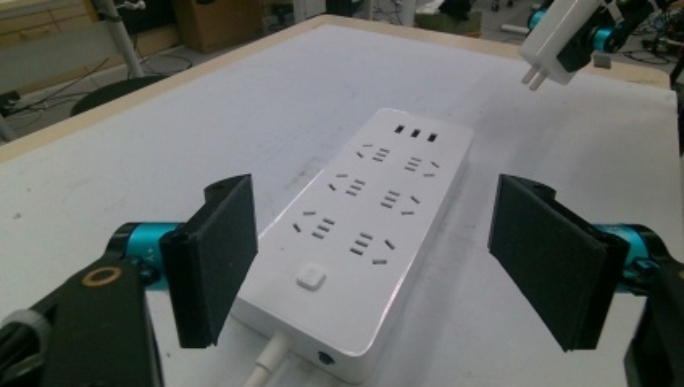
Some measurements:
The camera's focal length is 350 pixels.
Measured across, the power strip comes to 8.6 centimetres.
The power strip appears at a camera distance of 20.1 centimetres.
